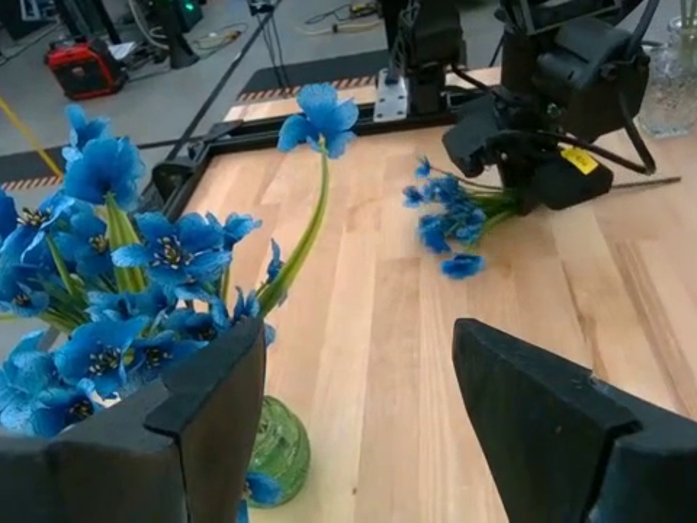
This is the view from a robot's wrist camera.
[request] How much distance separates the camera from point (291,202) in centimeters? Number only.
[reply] 66.4
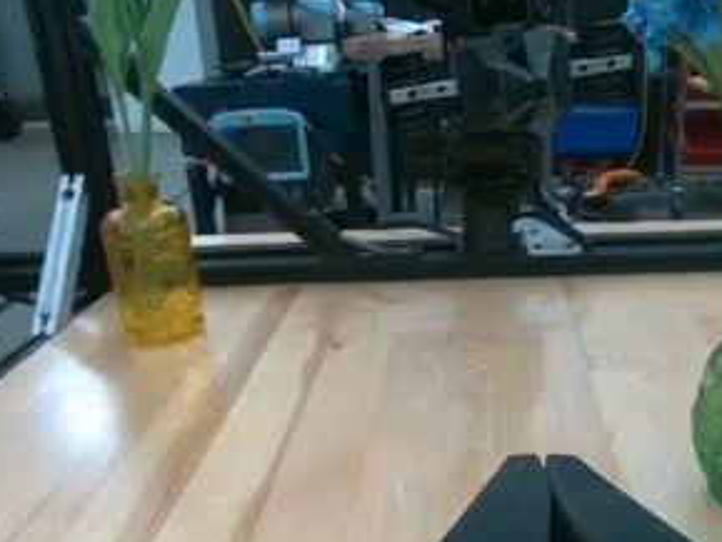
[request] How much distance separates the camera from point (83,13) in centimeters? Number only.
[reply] 73.3
